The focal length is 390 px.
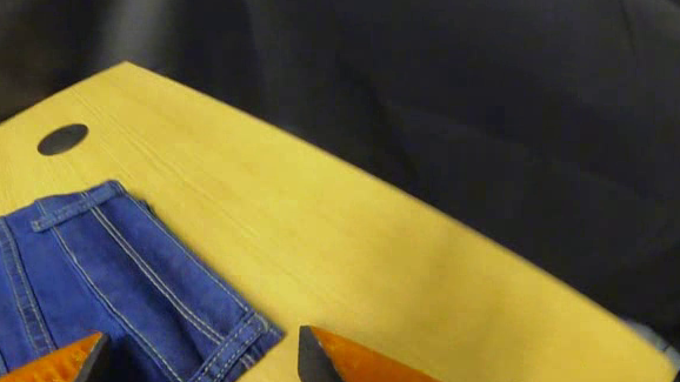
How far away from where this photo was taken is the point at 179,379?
0.136m

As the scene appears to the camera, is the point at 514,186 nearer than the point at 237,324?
No

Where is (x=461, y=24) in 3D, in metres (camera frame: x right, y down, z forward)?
(0.187, -0.245, 0.452)

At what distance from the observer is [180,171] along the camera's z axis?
0.869 ft

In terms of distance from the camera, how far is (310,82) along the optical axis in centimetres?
64.9

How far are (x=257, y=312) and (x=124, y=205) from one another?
0.390 ft

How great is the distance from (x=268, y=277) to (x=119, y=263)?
0.274 feet

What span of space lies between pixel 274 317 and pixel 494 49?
0.466 m

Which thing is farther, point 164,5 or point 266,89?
point 266,89

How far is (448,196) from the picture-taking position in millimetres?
652

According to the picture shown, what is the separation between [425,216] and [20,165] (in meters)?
0.354

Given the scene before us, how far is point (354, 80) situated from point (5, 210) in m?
0.543

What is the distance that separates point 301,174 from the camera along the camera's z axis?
272 millimetres

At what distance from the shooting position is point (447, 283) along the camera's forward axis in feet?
0.678

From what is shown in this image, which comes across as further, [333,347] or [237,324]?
[237,324]

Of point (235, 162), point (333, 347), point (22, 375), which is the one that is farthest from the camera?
point (235, 162)

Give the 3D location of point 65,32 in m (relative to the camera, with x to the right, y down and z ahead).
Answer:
(-0.341, -0.246, 0.353)

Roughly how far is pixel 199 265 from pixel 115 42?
0.456m

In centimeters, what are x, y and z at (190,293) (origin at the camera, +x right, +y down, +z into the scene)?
(-7.3, 6.0, 17.3)

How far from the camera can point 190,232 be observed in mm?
219

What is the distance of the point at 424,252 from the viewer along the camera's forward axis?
22.4cm

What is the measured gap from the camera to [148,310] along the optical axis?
0.156 m

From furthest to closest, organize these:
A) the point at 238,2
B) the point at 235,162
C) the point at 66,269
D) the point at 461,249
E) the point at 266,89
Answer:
the point at 266,89 > the point at 238,2 > the point at 235,162 > the point at 461,249 > the point at 66,269
